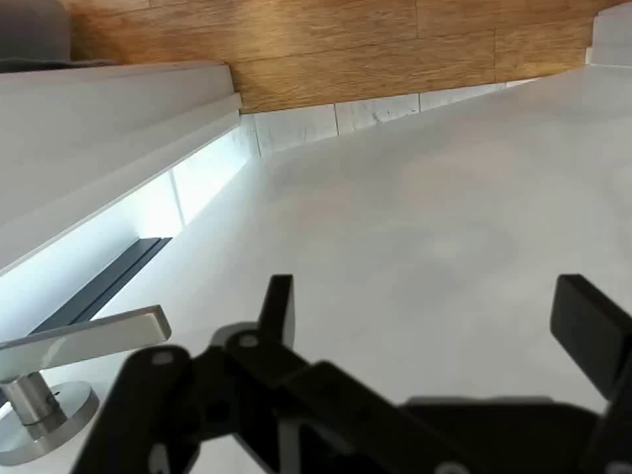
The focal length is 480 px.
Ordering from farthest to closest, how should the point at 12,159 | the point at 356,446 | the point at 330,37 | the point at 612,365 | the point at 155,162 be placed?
the point at 330,37
the point at 155,162
the point at 12,159
the point at 612,365
the point at 356,446

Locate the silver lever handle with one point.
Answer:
(79, 338)

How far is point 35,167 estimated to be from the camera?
1.466 ft

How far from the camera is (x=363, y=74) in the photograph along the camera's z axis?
1107 millimetres

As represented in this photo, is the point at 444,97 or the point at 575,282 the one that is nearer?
the point at 575,282

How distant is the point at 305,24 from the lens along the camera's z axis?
107.5 centimetres

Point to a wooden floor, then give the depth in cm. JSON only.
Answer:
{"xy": [329, 40], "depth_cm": 108.5}

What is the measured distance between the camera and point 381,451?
0.07 meters

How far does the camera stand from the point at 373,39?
1.08 m

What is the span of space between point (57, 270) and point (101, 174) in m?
0.27

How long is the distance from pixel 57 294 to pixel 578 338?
744 millimetres

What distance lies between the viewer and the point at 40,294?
2.270 feet

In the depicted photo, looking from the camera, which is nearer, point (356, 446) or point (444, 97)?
point (356, 446)

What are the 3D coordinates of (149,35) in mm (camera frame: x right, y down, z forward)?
(-378, -460, 1118)

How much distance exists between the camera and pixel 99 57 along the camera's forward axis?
115.4cm

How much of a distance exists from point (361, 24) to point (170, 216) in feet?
2.00

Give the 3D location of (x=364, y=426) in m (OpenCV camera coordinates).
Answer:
(0.008, 0.032, 0.081)

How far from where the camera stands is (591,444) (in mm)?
74

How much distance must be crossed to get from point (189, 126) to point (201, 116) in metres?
0.07
